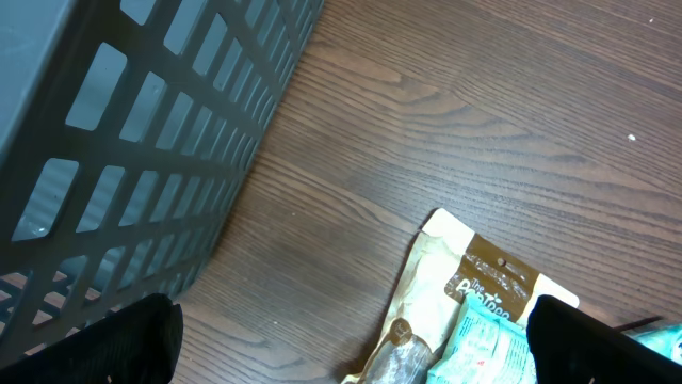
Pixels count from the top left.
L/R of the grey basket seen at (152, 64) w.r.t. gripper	Left
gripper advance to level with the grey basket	7 cm
